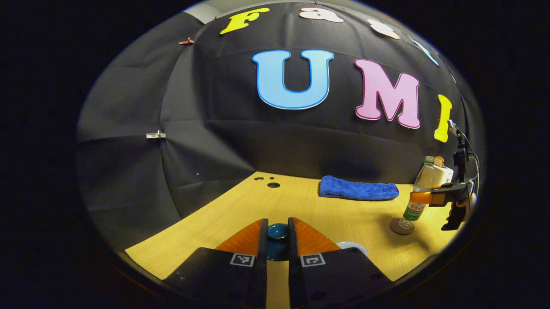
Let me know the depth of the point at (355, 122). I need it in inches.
Around 17.8in.
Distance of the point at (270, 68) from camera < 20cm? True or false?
false
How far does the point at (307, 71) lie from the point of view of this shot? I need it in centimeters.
Somewhere near 42.2cm.
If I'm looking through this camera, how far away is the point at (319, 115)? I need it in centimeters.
It's roughly 48.6cm from the lens.
